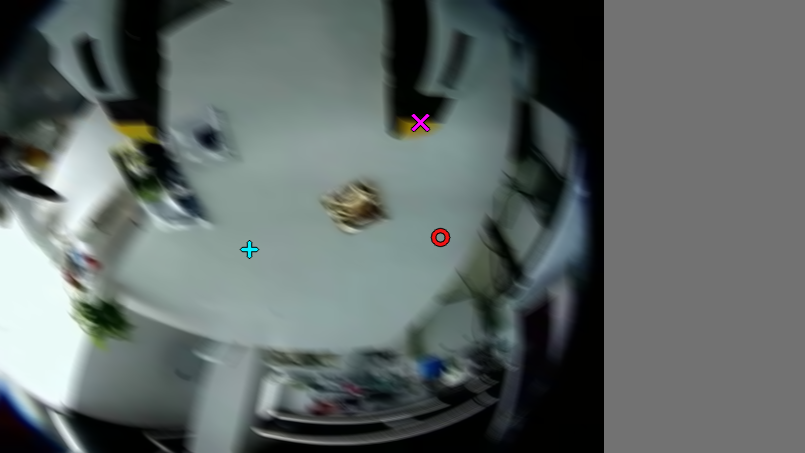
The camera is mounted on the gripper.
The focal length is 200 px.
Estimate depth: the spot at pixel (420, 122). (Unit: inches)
2.9
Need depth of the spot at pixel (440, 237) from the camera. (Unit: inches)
9.2
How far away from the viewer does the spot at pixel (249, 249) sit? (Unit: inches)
12.2
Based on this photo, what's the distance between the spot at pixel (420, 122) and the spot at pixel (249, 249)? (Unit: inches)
11.1
